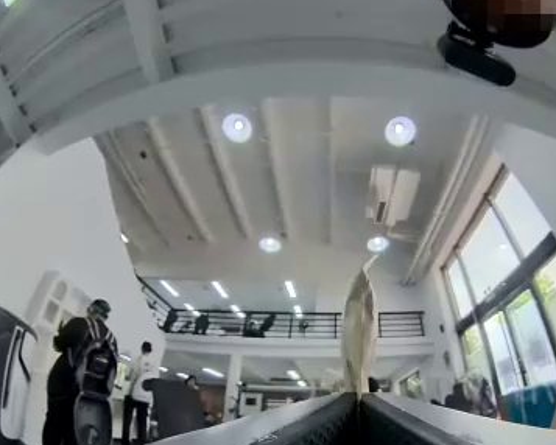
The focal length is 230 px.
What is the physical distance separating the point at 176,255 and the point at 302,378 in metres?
5.696

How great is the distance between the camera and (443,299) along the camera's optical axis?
4580 millimetres

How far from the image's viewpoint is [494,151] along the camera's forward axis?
2969 millimetres

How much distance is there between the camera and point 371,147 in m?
4.966

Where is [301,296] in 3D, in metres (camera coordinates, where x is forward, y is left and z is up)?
(6.938, -0.647, -2.224)

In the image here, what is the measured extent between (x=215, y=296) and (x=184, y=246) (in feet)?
6.489

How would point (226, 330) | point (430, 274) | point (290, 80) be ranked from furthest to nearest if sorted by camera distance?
point (226, 330) > point (430, 274) > point (290, 80)

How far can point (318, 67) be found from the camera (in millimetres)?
1239

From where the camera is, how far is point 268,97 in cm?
141.5

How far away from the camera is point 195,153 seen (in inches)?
242.50

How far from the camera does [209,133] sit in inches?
224.35

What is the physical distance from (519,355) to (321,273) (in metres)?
5.385

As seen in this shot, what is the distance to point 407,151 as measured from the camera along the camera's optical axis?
4.734 meters

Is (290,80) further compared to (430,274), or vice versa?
(430,274)

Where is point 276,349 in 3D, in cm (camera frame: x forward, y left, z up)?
(546.3, 17.7, -314.1)

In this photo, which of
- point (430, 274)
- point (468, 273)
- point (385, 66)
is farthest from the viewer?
point (430, 274)

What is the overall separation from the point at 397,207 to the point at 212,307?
6622 millimetres

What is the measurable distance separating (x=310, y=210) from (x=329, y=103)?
291.8 centimetres

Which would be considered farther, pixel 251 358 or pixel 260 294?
pixel 260 294

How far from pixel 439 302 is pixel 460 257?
4.187ft

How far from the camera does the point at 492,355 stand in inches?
101.47

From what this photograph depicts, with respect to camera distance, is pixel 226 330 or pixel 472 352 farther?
pixel 226 330

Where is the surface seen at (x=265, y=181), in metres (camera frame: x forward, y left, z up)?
(6.433, 0.335, 1.073)
